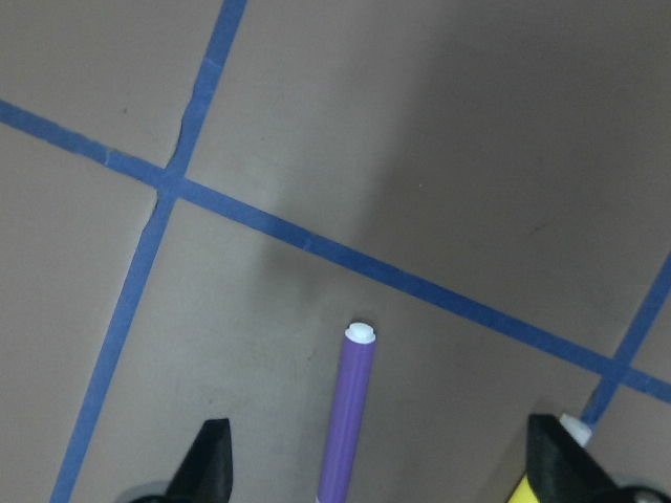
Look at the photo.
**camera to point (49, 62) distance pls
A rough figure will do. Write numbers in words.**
twenty centimetres

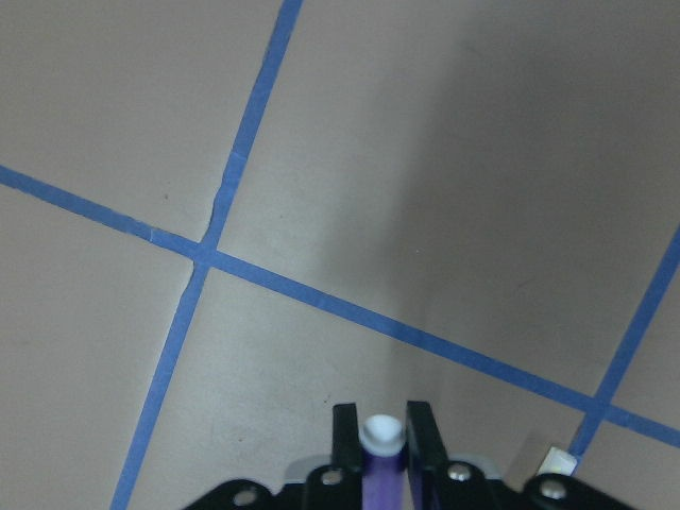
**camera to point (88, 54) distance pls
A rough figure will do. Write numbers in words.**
twenty-nine centimetres

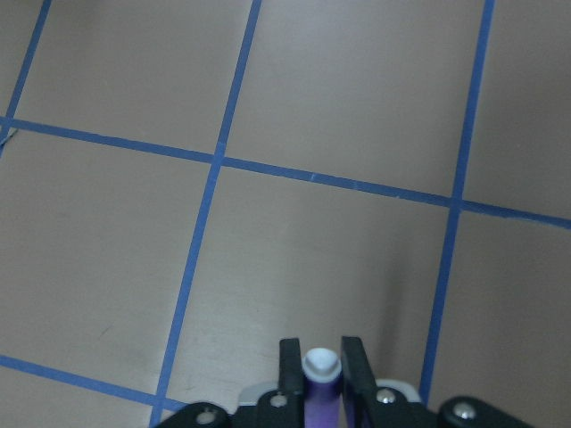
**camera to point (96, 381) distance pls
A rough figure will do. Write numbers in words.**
forty centimetres

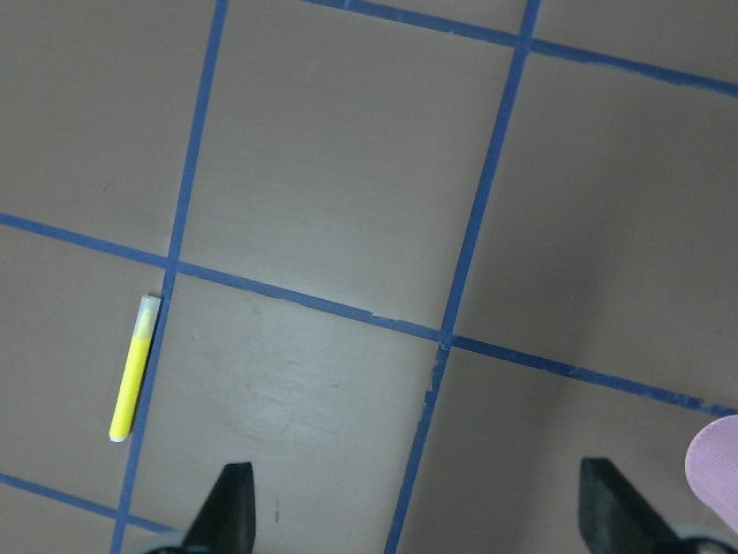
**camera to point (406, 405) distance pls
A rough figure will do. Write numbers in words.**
forty-seven centimetres

